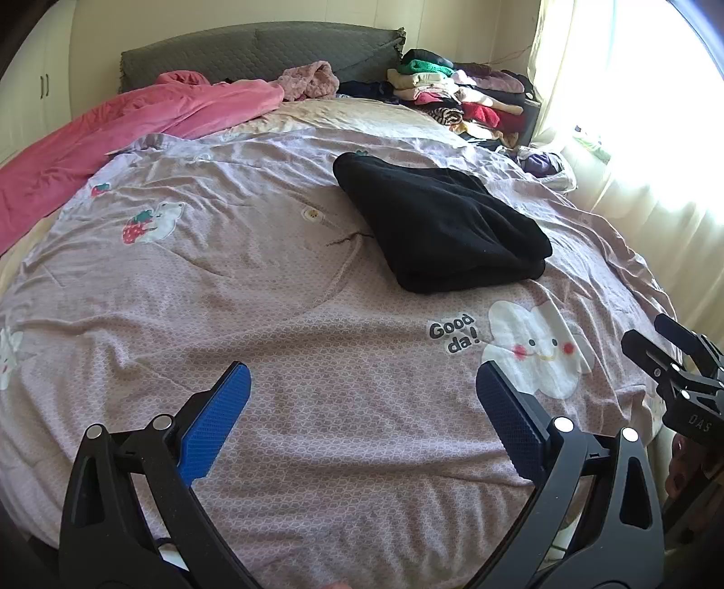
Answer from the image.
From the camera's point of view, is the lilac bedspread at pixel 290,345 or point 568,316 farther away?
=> point 568,316
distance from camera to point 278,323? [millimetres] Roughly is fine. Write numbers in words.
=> one hundred eighty-six millimetres
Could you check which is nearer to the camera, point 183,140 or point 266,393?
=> point 266,393
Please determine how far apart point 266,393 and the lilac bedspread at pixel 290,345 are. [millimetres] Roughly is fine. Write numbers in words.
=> thirty-seven millimetres
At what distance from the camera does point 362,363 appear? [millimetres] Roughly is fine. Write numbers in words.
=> one hundred eighty-five millimetres
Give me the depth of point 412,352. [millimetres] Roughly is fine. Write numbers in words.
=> one hundred ninety-six millimetres
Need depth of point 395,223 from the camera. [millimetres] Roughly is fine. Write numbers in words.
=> two hundred forty-eight millimetres
